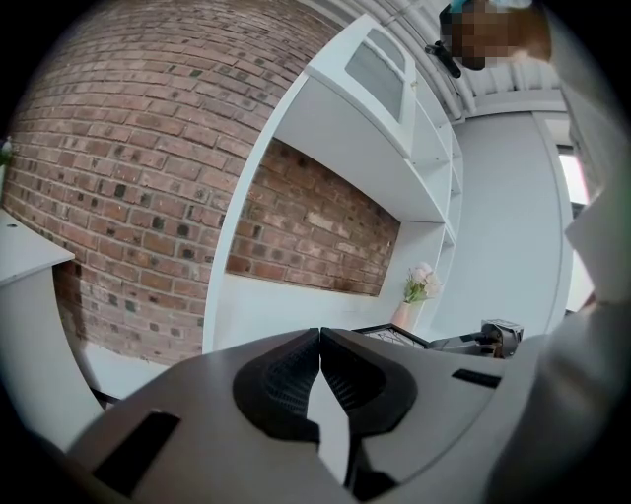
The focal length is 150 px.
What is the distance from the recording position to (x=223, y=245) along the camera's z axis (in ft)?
0.55

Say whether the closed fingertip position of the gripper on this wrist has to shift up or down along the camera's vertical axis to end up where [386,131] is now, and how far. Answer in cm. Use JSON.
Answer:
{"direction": "up", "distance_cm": 31.9}

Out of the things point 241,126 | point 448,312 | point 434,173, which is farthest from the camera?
point 448,312

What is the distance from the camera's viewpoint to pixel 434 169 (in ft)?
1.91

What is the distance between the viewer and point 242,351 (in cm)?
6.8

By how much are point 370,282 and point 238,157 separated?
833 mm

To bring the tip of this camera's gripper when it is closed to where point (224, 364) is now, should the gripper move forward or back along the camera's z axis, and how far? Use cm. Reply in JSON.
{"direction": "back", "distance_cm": 5.6}

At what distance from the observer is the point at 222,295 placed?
369mm

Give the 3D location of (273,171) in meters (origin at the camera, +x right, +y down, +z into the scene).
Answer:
(-0.151, -0.279, 0.458)

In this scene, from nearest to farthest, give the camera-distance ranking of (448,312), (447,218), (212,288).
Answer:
1. (212,288)
2. (447,218)
3. (448,312)

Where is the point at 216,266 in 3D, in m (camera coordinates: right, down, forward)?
(-0.127, 0.016, 0.166)

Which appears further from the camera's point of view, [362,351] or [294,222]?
[294,222]

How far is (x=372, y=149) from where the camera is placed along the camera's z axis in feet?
1.05

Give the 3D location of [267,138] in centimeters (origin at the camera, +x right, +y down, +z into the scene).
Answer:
(-6.7, -15.5, 16.4)

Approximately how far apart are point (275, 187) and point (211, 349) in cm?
47.8

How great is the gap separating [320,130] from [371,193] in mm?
334

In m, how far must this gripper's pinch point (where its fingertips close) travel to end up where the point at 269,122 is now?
0.25

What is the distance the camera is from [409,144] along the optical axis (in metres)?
0.29

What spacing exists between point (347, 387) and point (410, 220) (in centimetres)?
79.2

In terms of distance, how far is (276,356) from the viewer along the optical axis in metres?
0.07

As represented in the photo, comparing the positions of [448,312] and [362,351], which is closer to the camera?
[362,351]

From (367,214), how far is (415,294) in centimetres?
42.9

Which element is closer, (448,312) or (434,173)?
(434,173)

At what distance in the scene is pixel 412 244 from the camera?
64.6 cm

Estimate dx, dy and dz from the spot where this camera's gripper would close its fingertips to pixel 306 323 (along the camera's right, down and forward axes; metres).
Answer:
(-0.044, 0.157, 0.315)

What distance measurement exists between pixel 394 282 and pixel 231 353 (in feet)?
2.46

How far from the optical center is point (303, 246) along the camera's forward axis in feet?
1.86
